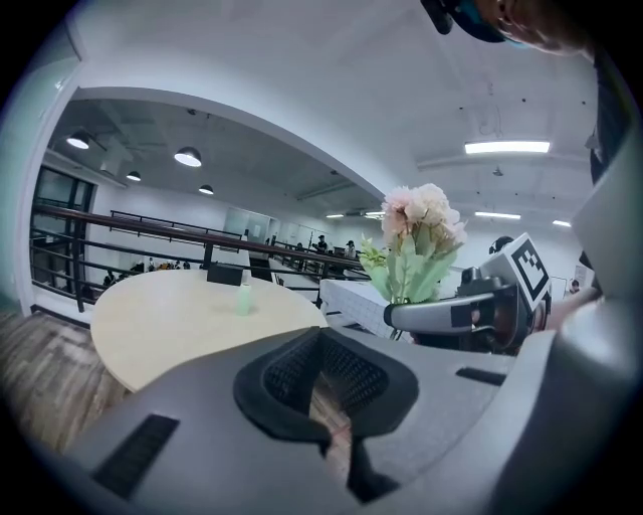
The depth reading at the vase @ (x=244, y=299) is 0.54 m.
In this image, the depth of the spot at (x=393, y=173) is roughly 2.39 m.
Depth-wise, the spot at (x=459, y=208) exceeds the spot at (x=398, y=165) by 1.24 m.
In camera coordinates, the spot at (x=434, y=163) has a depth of 2.51 m.
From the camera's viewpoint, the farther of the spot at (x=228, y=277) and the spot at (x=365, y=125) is the spot at (x=365, y=125).
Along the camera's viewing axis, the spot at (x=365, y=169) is 1.92 m out.
